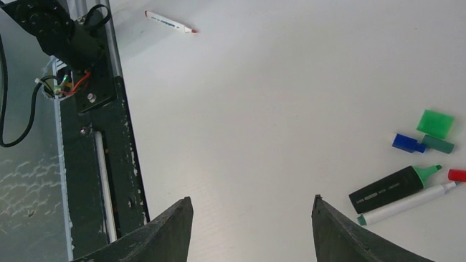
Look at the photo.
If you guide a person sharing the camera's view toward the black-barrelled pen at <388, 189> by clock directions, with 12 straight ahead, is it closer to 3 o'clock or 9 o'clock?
3 o'clock
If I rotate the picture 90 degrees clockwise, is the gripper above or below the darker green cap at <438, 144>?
Above
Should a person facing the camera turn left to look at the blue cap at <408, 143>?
Yes
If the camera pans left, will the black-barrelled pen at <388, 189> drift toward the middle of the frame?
No
